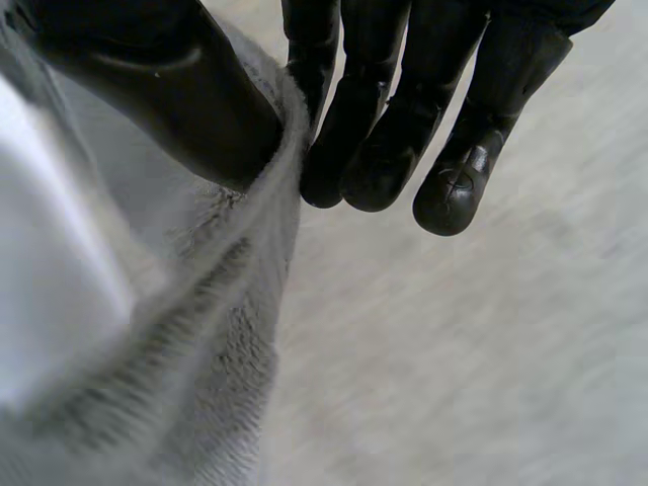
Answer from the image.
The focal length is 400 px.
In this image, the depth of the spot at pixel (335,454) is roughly 0.52 m.
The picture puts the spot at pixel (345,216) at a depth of 0.58 m.
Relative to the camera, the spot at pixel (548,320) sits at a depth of 0.51 m.
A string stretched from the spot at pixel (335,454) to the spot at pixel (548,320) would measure 0.33 m.
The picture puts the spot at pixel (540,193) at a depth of 0.54 m.
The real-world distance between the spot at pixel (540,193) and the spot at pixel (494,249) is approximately 0.10 m.
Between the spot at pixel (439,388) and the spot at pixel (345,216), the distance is 0.26 m.
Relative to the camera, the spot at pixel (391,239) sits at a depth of 0.57 m.
